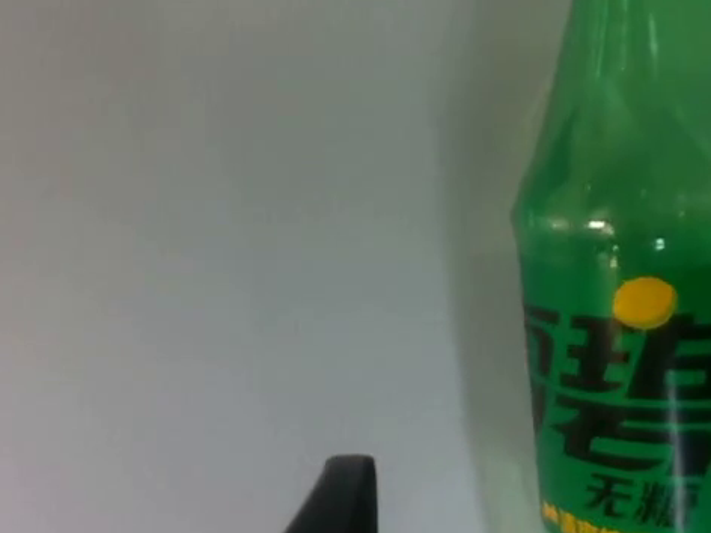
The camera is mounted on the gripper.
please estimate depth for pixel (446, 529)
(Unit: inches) Close to 8.6 in.
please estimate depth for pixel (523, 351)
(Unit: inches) Close to 8.5 in.
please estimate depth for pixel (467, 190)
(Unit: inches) Close to 8.3 in.
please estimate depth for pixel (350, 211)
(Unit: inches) Close to 8.2 in.
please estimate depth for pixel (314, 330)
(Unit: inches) Close to 8.3 in.
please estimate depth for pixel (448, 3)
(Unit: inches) Close to 8.1 in.
